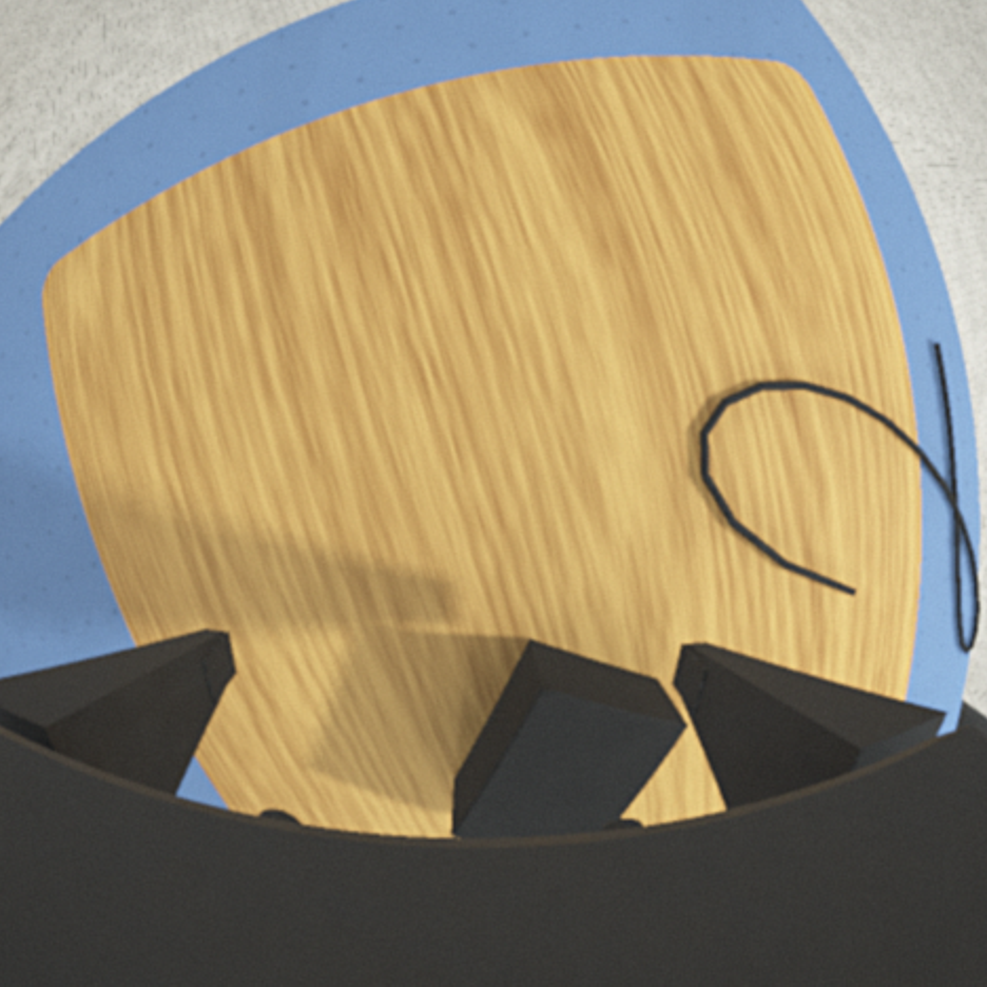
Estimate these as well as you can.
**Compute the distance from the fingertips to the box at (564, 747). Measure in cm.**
4.2

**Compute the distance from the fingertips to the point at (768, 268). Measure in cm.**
15.0

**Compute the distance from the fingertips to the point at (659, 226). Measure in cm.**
13.5

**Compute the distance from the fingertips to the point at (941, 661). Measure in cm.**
24.6

